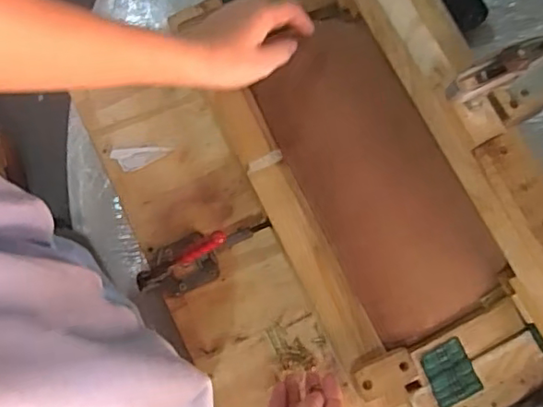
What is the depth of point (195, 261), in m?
0.600
